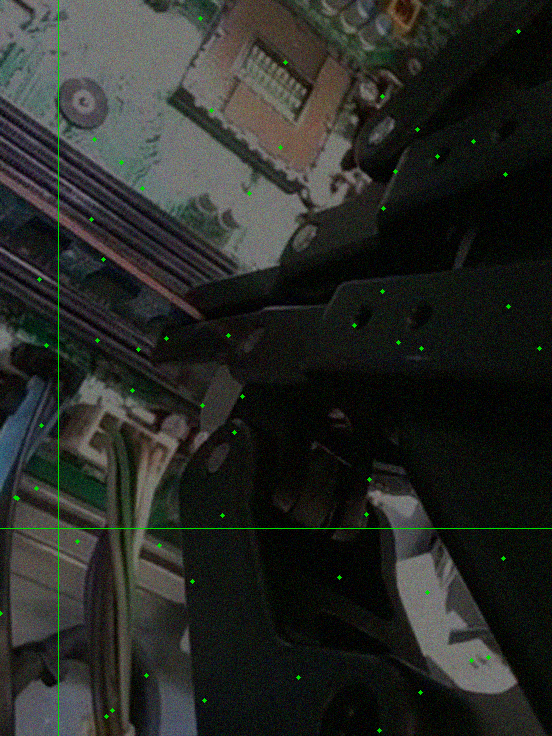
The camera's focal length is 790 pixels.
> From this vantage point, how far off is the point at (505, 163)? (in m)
0.080 m
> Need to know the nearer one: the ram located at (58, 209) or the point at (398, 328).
The point at (398, 328)
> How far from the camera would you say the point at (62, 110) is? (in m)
0.175 m
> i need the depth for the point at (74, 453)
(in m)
0.162 m
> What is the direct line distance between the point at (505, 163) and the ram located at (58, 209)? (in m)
0.113 m
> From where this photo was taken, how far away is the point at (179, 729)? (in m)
0.200 m
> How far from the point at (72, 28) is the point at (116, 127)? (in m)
0.024 m
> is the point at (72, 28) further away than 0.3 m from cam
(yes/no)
No
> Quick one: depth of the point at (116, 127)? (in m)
0.183 m
